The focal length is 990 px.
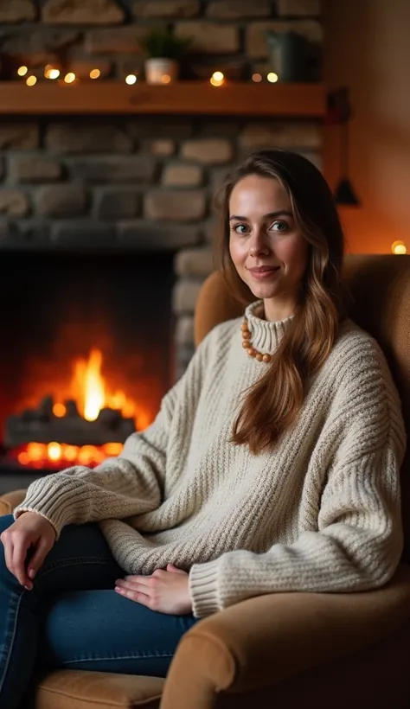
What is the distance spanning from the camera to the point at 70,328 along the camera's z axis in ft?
11.2

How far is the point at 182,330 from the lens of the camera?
10.5 feet

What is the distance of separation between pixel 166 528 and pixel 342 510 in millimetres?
430

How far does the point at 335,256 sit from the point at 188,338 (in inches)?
58.2

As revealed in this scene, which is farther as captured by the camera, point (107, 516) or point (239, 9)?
point (239, 9)

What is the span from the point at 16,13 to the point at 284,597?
2354 millimetres

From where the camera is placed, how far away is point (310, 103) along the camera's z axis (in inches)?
119

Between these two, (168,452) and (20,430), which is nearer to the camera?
(168,452)

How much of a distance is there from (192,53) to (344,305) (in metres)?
1.58

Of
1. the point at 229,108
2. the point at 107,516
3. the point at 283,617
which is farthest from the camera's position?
the point at 229,108

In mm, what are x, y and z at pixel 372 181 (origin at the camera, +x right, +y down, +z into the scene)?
(566, -586, 3342)

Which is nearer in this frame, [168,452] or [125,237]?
[168,452]

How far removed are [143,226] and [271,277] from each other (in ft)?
4.96

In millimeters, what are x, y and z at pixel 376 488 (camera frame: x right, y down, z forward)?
(253, 198, 1456)

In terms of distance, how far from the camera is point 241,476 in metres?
1.68

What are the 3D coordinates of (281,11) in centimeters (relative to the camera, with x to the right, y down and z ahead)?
(24, -106, 306)

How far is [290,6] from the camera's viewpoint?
120 inches

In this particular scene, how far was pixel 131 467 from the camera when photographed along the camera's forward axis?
1.86 meters

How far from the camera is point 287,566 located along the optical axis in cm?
137

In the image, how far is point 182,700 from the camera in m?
1.22

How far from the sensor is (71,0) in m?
3.07

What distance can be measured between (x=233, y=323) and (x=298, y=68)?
54.5 inches

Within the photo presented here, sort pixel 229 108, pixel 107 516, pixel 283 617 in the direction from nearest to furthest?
1. pixel 283 617
2. pixel 107 516
3. pixel 229 108
